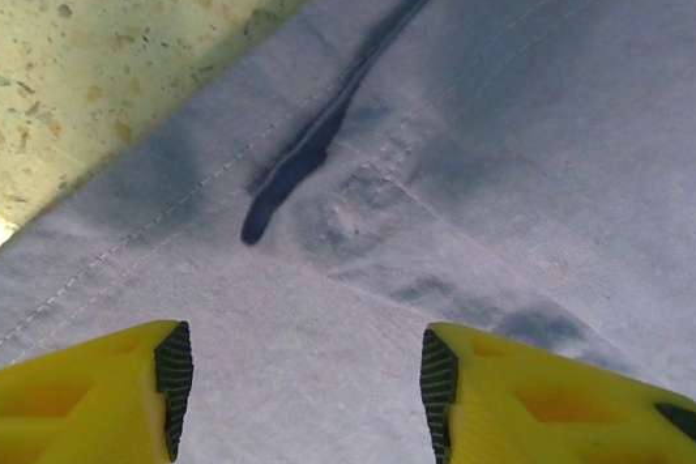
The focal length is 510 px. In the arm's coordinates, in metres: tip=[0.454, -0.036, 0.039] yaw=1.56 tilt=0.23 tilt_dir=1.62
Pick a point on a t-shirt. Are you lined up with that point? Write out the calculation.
T-shirt: pixel (506, 109)
Spot straight below the gripper: (277, 261)
Error right in the image ≈ 0.051 m
Error up in the image ≈ 0.034 m
Image right, in the arm's axes = (cos(yaw), sin(yaw)) = (cos(1.56), sin(1.56)) = (0.011, 1.000)
Image up, in the arm's axes = (-sin(yaw), cos(yaw)) = (-1.000, 0.011)
Move = error right × image right + error up × image up = 0.051 × (0.011, 1.000) + 0.034 × (-1.000, 0.011) = (-0.033, 0.051) m
Goal = tip + move = (0.454, -0.036) + (-0.033, 0.051) = (0.421, 0.015) m
Distance to move = √((-0.033)² + 0.051²) = 0.061 m
Lined up (within 0.02 m)? 0.061 ≥ 0.02, so no
